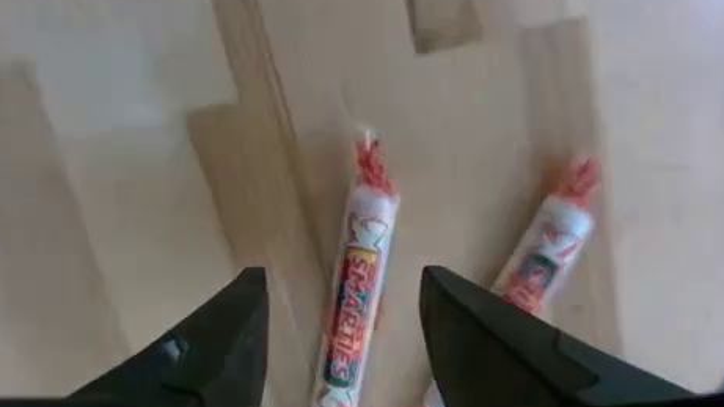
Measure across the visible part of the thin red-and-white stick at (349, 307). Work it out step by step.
True size ≈ 1.1 cm
Opposite edges: (332, 304), (377, 312)
Size in the image = sqrt((377 - 332)^2 + (312 - 304)^2) = 46 px
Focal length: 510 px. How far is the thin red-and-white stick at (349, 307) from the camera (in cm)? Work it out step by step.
Depth = focal length * true size / size in the image = 510 * 1.1 / 46 = 12.2 cm
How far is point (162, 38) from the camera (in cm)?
11.7
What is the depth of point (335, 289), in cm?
12.8
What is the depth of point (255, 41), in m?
0.118
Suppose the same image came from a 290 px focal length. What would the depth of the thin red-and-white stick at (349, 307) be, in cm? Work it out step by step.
Depth = focal length * true size / size in the image = 290 * 1.1 / 46 = 6.9 cm
